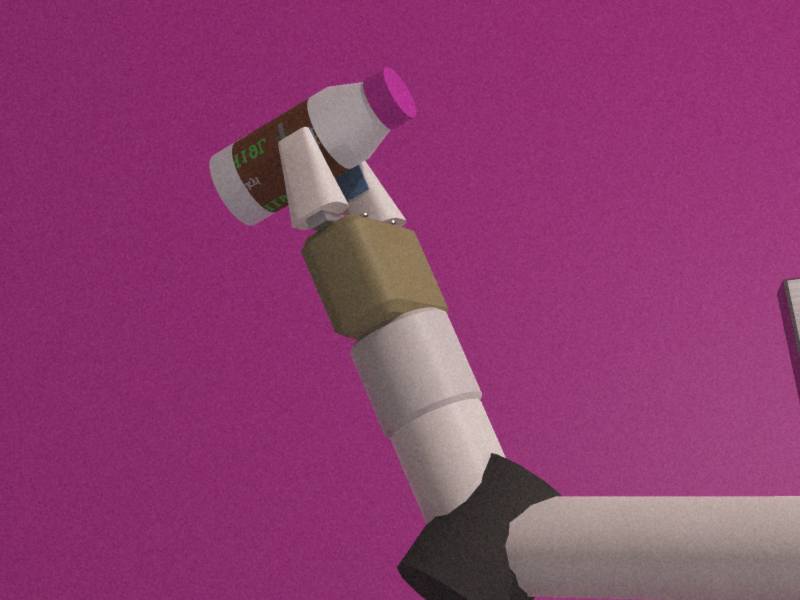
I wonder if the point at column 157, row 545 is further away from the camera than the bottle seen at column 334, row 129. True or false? true
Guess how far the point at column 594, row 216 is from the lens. roughly 2.20 m
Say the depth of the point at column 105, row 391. roughly 2.14 m
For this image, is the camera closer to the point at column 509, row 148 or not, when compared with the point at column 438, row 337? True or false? false
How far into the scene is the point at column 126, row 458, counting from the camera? roughly 2.12 m
